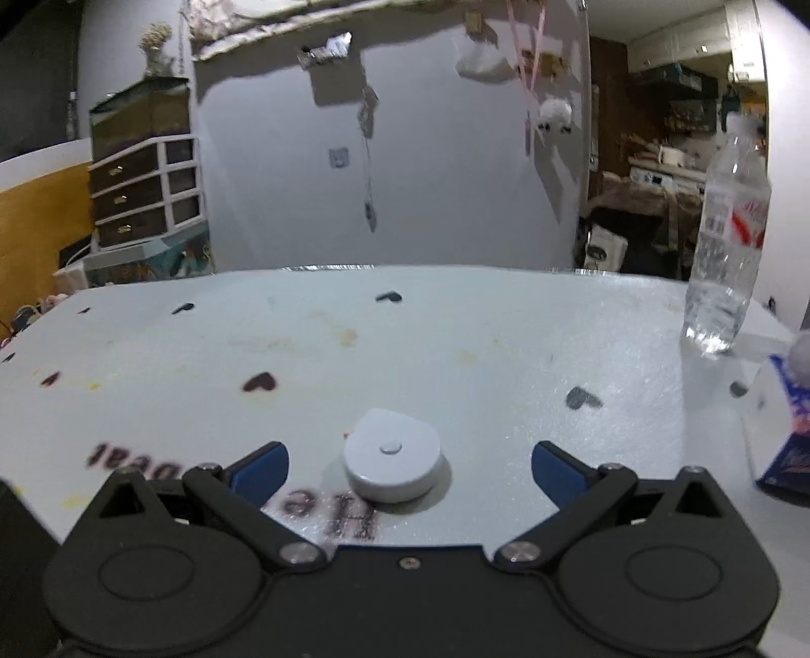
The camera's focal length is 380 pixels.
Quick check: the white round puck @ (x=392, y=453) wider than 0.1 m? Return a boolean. false
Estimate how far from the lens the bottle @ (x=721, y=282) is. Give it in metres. 0.25 m
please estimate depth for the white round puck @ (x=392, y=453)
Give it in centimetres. 18 cm
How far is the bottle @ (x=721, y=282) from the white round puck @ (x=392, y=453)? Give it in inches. 12 in
